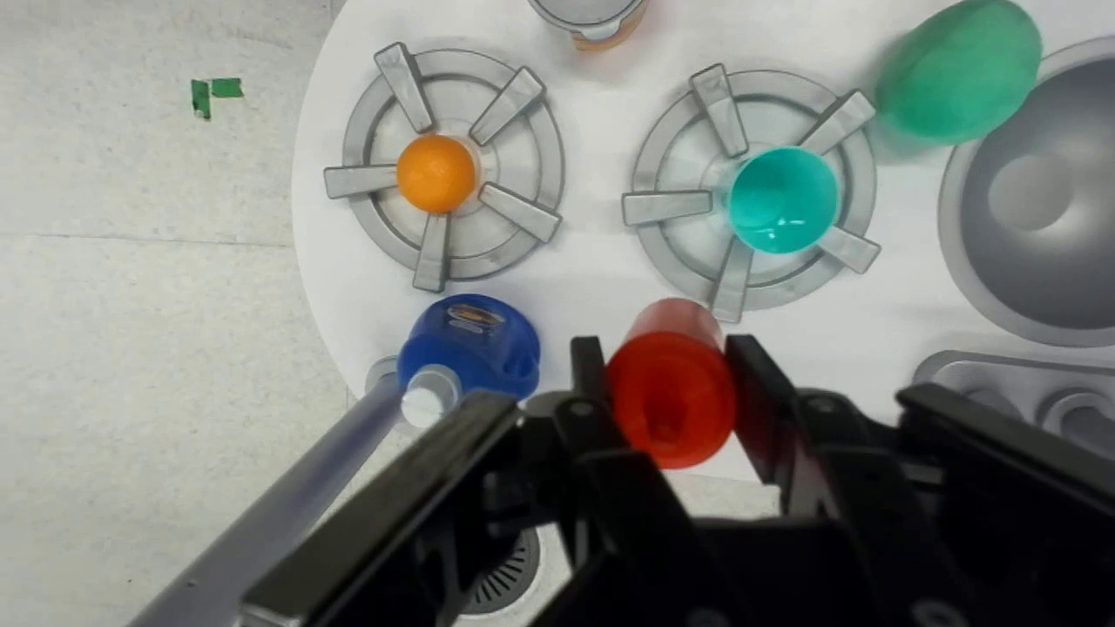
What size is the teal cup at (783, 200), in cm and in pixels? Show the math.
Actual size ≈ 4.8 cm
Endpoints: (767, 151), (800, 250)
Size in the image = √((800 - 767)² + (250 - 151)²) = 104 px
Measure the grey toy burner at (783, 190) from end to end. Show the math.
Actual size ≈ 13.9 cm
Endpoints: (624, 196), (875, 188)
Size in the image = √((875 - 624)² + (196 - 188)²) = 251 px
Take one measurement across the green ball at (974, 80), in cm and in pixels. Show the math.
Actual size ≈ 6.5 cm
Endpoints: (909, 34), (1016, 110)
Size in the image = √((1016 - 909)² + (110 - 34)²) = 131 px
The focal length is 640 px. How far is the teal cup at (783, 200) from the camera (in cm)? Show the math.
Depth = focal length · actual size / size in the image = 640 · 4.8 / 104 = 29.5 cm
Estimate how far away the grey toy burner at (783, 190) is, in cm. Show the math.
Depth = focal length · actual size / size in the image = 640 · 13.9 / 251 = 35.4 cm
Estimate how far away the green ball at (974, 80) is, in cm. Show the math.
Depth = focal length · actual size / size in the image = 640 · 6.5 / 131 = 31.8 cm
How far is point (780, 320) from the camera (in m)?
0.383
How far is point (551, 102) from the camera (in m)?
0.371
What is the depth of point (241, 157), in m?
0.892
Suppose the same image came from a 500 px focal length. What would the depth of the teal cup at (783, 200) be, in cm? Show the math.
Depth = focal length · actual size / size in the image = 500 · 4.8 / 104 = 23.1 cm
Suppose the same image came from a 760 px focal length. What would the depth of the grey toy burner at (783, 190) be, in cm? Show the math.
Depth = focal length · actual size / size in the image = 760 · 13.9 / 251 = 42.1 cm
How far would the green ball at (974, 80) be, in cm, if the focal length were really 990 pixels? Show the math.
Depth = focal length · actual size / size in the image = 990 · 6.5 / 131 = 49.1 cm
